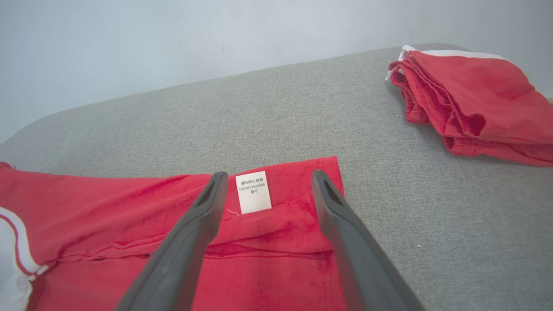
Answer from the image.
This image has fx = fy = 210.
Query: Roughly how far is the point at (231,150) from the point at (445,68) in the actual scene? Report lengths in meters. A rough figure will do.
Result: 0.26 meters
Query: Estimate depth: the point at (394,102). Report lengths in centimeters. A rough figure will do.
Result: 26 centimeters
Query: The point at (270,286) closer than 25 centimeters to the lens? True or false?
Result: True
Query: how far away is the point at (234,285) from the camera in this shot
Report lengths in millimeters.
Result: 159 millimeters
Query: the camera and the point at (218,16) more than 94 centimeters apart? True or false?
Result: False
